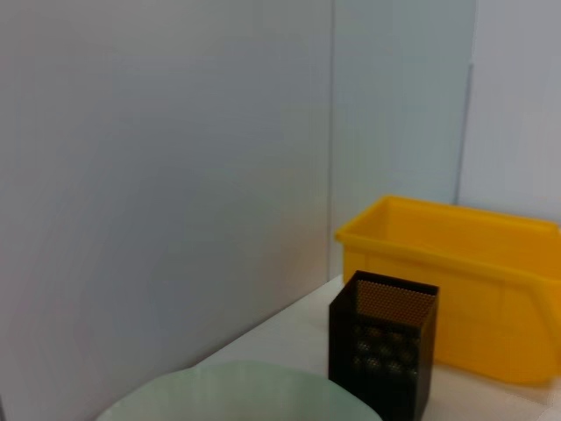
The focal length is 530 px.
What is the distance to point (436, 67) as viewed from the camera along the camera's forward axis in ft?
2.653

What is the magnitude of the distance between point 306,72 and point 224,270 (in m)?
0.228

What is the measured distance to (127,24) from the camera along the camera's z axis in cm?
40.1

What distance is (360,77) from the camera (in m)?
0.654

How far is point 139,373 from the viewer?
1.584 ft

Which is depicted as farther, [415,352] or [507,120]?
[507,120]

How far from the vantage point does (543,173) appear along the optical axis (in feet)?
2.919

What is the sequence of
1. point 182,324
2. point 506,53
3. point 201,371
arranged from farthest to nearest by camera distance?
point 506,53 > point 182,324 > point 201,371

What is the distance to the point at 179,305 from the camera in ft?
1.643

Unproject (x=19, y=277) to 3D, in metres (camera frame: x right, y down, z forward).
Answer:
(-0.180, 0.046, 0.381)

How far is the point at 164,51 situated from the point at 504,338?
15.05 inches

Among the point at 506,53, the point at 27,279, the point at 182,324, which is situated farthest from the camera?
the point at 506,53

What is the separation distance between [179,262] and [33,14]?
23.4cm

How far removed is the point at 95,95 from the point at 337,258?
40.2 cm

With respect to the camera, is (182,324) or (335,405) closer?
(335,405)

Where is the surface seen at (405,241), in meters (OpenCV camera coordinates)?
(0.154, 0.034, 0.631)

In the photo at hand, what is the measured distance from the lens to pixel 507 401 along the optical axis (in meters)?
0.478

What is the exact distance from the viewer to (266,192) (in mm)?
562

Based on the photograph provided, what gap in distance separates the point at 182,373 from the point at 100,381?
7.8 cm

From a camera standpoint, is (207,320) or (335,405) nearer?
(335,405)

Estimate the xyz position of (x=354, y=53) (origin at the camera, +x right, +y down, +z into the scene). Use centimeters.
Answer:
(9.4, -18.8, 63.4)

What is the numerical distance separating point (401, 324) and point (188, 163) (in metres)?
0.225

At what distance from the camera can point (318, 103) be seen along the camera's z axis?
600 mm
